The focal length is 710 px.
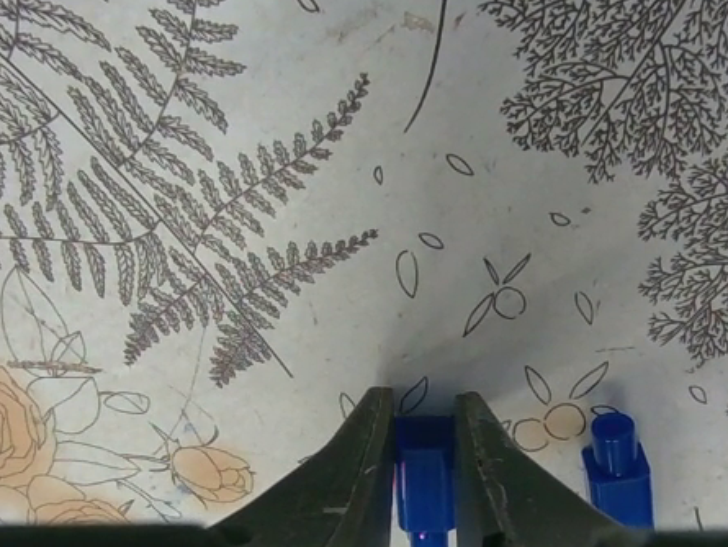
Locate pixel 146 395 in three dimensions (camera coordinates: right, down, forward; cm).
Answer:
(-4.7, 2.7, 15.7)

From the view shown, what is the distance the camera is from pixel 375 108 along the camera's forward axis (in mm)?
126

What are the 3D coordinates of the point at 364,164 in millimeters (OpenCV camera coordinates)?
(0, -20, 130)

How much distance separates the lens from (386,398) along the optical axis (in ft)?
0.425

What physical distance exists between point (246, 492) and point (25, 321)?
0.198ft

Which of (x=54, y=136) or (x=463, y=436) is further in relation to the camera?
(x=54, y=136)

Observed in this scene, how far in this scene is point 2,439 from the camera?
0.166 metres

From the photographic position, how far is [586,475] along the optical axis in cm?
14.9

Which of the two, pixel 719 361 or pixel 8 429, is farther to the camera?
pixel 8 429

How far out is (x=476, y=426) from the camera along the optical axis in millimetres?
114

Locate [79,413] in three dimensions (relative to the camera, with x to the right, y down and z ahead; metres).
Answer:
(-0.062, 0.031, 0.161)

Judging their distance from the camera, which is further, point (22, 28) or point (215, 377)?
point (215, 377)

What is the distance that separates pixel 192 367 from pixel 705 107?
11.2cm

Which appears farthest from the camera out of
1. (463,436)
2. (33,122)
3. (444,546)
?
(444,546)

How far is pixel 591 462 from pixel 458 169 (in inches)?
2.75

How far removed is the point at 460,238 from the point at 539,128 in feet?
0.081

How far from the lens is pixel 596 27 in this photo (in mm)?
116

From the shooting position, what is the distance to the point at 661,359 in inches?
5.50

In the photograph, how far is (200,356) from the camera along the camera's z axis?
151 millimetres

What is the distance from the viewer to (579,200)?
0.421 ft

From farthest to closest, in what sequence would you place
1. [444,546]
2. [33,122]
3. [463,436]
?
1. [444,546]
2. [33,122]
3. [463,436]

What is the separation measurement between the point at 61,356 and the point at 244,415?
0.132 feet

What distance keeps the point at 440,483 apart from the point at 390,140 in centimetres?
7.1
